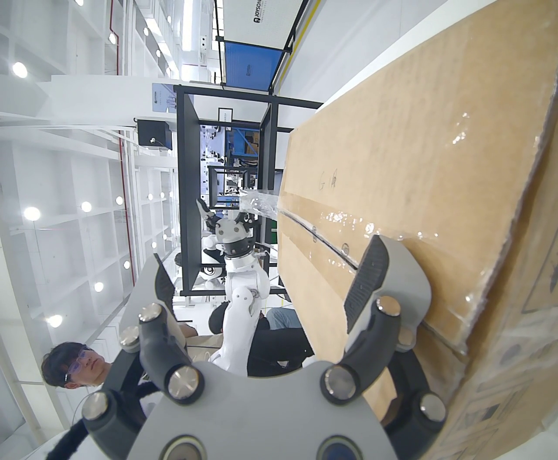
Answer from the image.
[request] which is nearer, the spot at pixel x=379, y=102 or the spot at pixel x=453, y=89
[reply] The spot at pixel x=453, y=89.
[request] Which is the closer of the two, the spot at pixel x=381, y=286 or the spot at pixel x=67, y=78?
[reply] The spot at pixel x=381, y=286.
[request] Need depth of the spot at pixel x=387, y=114 from the camera. Report lengths in centimetres.
[reply] Approximately 11.0 cm.
[request] depth from camera for the spot at pixel x=437, y=283
Report lengths in centimetres.
[reply] Approximately 8.0 cm.
[request] If I'm looking through this camera, how far away is the spot at pixel x=49, y=120, in centimetres?
[reply] Approximately 283.1 cm.
[request] How far would I have to move to get from the spot at pixel x=381, y=286 to the spot at pixel x=437, y=283 in a straight line, in centimetres?
[reply] Approximately 2.5 cm.
[request] Give me the direct distance from the spot at pixel x=49, y=120 to the spot at pixel x=387, y=114. Report lengths in centimetres.
[reply] Approximately 462.6 cm.
